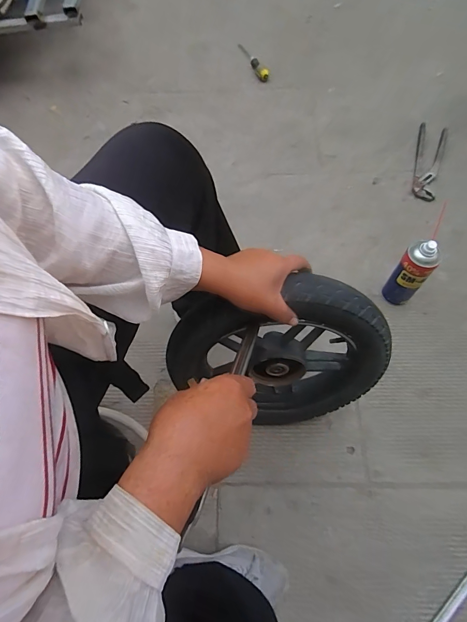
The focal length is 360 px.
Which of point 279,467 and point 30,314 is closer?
point 30,314

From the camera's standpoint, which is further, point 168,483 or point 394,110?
point 394,110

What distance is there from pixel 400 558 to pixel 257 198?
0.867m

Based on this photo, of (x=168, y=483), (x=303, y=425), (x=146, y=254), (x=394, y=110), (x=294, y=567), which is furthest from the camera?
(x=394, y=110)

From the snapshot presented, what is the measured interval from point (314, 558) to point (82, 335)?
569mm

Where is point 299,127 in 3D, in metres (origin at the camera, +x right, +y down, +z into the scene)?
(0.204, -0.568, 1.112)

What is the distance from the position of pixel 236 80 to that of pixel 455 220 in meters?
0.841

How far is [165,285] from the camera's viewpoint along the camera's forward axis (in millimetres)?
370

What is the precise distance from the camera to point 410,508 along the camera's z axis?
63.4cm

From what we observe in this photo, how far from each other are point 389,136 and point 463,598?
44.62 inches

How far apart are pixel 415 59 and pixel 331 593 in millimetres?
1511

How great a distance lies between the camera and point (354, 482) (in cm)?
66.0

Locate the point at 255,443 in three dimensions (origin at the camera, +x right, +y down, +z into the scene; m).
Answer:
(0.043, 0.259, 0.697)

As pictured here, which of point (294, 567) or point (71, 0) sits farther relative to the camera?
point (71, 0)

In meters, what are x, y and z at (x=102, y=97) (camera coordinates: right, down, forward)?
(-0.437, -0.716, 1.210)

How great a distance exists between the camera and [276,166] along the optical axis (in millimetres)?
1032

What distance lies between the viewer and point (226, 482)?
26.07 inches

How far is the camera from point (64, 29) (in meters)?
1.408

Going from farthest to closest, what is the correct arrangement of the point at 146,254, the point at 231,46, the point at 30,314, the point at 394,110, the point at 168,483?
the point at 231,46 > the point at 394,110 > the point at 146,254 > the point at 168,483 > the point at 30,314

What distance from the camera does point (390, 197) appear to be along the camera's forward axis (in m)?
0.978

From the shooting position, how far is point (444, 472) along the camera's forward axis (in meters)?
0.659

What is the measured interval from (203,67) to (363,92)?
56.0 cm

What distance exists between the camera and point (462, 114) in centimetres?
109.6
